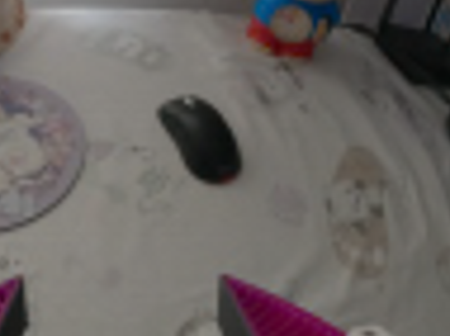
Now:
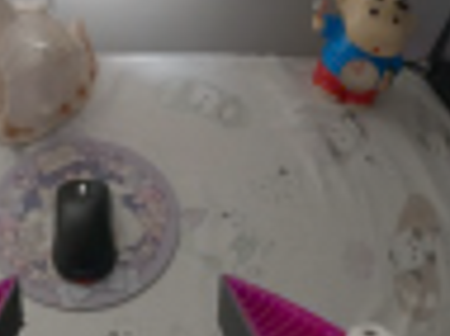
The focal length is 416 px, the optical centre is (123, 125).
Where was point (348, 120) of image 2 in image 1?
[281, 71]
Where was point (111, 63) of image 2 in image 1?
[41, 15]
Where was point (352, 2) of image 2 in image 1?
out of view
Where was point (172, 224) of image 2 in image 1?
[77, 155]
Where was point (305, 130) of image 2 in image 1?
[232, 77]
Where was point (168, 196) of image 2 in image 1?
[76, 129]
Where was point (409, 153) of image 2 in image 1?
[351, 106]
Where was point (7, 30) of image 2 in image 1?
out of view
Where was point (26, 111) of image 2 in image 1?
out of view
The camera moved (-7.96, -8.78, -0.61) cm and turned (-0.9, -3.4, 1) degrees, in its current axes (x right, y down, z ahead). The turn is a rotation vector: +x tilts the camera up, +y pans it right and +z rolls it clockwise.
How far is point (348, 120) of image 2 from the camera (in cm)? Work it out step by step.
Same point in image 1: (281, 71)
Lens distortion: too large to triangulate
Depth by eye: about 58.5 cm
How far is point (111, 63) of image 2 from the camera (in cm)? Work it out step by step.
Same point in image 1: (41, 15)
Lens distortion: too large to triangulate
Depth by eye: about 65.6 cm
